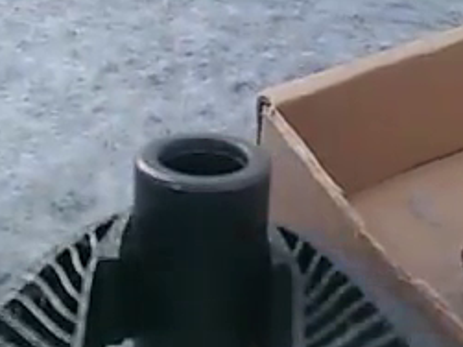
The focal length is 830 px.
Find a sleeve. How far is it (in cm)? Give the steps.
Position in the image: (198, 203)
Endpoints: (128, 274), (268, 274)
Size in pixels = 268 − 128 = 140 px
Physical size ≈ 2.1 cm
Distance from the camera = focal length × physical size / size in pixels = 830 × 2.1 / 140 = 12.4 cm
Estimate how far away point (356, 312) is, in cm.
10.5
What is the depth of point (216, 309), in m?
0.120
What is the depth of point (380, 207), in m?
0.233
